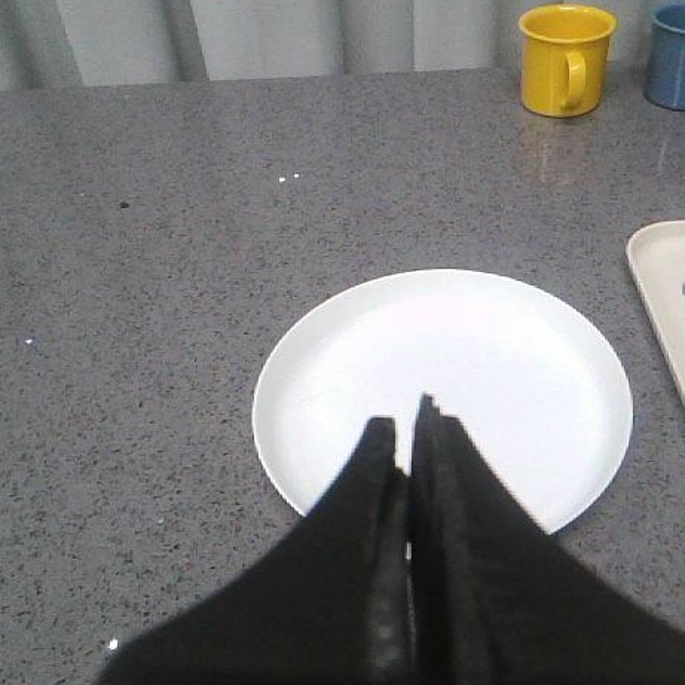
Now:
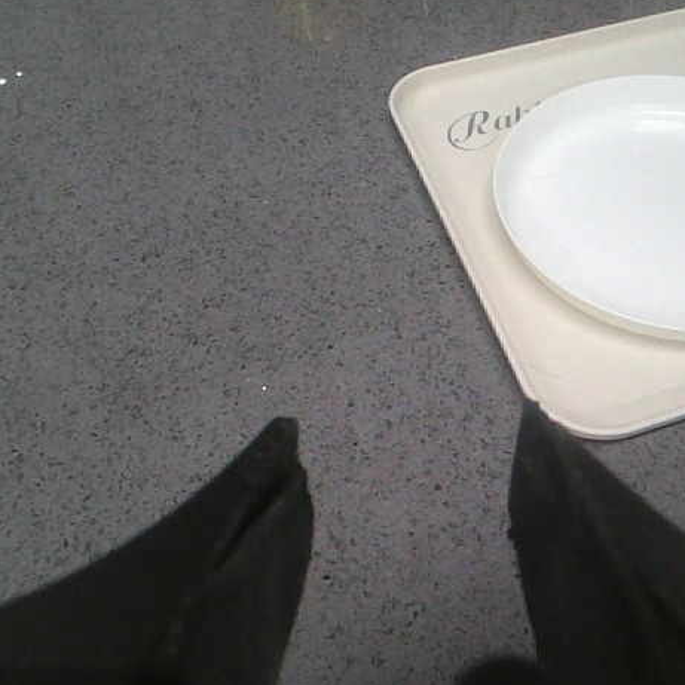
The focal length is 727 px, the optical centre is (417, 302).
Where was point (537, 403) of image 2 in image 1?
out of view
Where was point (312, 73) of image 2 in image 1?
[552, 211]
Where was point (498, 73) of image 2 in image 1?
out of view
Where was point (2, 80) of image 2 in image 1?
[282, 179]
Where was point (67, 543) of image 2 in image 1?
hidden
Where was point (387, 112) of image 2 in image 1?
[621, 257]
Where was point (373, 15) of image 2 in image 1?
[616, 167]
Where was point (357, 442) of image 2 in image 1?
hidden
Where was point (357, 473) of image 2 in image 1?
hidden
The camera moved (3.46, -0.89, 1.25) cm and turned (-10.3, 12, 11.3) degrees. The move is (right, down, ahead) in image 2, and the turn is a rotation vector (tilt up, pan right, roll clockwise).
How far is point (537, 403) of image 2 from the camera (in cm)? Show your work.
In image 1: out of view, so can't triangulate
Depth by eye ≈ 31.3 cm
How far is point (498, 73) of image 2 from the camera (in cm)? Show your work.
In image 1: out of view, so can't triangulate
Depth by eye ≈ 46.7 cm
